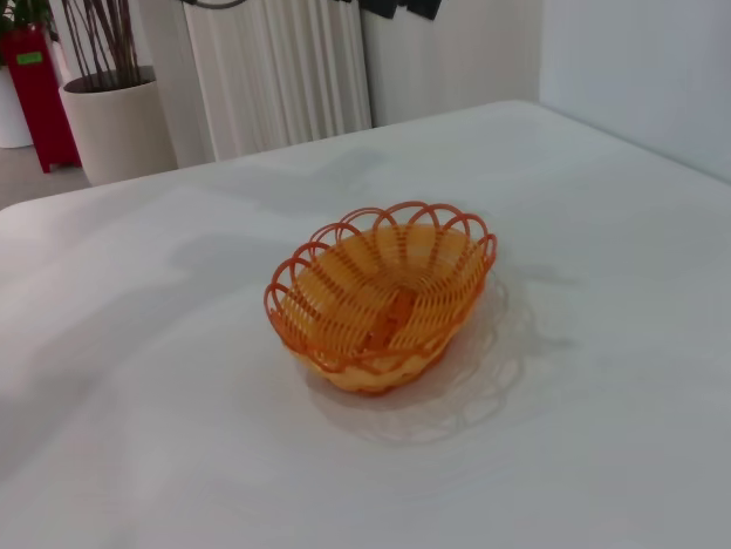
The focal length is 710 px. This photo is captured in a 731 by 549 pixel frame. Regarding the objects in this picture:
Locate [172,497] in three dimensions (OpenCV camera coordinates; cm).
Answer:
(-9.2, 10.7, 34.4)

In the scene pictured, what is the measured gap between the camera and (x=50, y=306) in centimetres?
52.4

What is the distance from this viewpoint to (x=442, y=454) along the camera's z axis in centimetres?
34.9

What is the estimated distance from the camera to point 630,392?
0.375 metres

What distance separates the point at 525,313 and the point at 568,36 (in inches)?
17.44

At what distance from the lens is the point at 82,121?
81.60 inches

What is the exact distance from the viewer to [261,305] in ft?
1.621

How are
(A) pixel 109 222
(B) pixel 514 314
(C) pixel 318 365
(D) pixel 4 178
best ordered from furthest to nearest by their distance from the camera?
1. (D) pixel 4 178
2. (A) pixel 109 222
3. (B) pixel 514 314
4. (C) pixel 318 365

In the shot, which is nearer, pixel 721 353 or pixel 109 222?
pixel 721 353

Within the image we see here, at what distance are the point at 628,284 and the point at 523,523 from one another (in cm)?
21.6

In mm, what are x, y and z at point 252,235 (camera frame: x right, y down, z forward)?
(-95, -33, 597)

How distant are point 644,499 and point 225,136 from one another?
2.082m

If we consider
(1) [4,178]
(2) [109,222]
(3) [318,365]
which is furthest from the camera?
(1) [4,178]

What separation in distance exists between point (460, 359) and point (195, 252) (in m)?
0.263

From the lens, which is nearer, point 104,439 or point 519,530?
point 519,530

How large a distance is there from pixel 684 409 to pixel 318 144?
523mm

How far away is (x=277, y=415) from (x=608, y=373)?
183mm

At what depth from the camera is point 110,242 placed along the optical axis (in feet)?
2.012

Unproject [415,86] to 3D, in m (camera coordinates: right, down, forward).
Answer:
(0.133, -0.501, 1.895)

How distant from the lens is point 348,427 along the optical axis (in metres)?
0.373

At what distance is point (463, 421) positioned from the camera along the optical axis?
1.208 ft

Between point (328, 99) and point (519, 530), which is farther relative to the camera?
point (328, 99)

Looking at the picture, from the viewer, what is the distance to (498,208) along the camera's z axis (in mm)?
594
